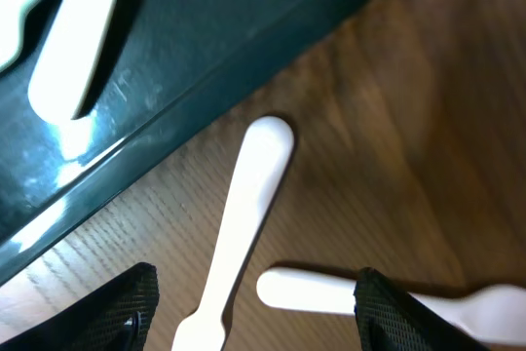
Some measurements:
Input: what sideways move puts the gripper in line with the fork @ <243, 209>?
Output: left by 0.006 metres
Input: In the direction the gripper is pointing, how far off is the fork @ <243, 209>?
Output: about 0.065 metres
